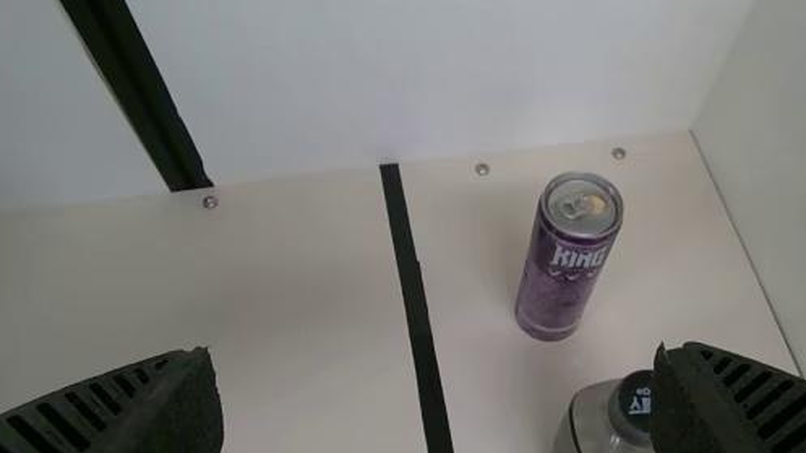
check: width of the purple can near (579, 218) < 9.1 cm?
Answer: Yes
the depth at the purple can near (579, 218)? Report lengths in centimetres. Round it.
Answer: About 41 cm
